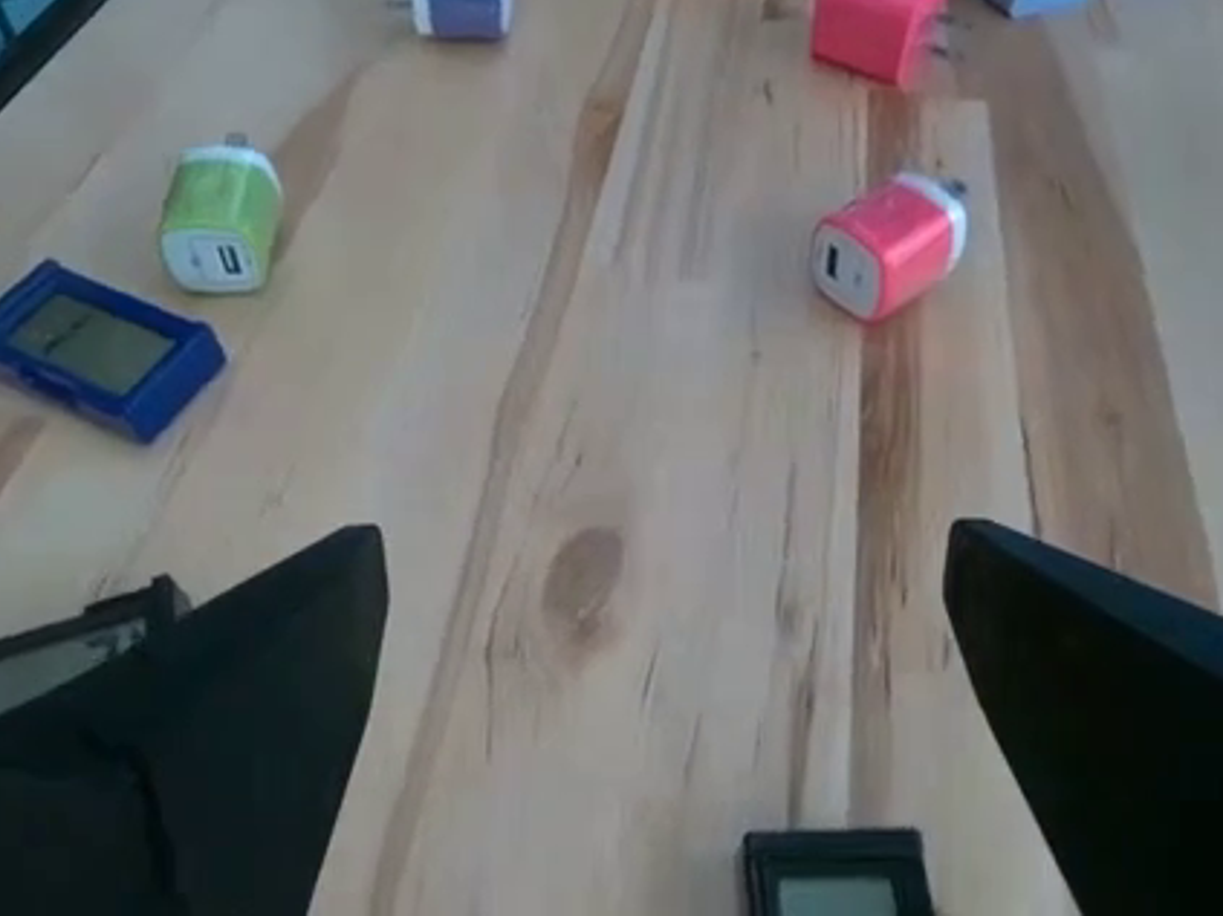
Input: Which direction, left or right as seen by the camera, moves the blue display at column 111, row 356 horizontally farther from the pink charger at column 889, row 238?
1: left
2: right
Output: 1
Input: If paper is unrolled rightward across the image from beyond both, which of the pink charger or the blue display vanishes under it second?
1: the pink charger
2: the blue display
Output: 1
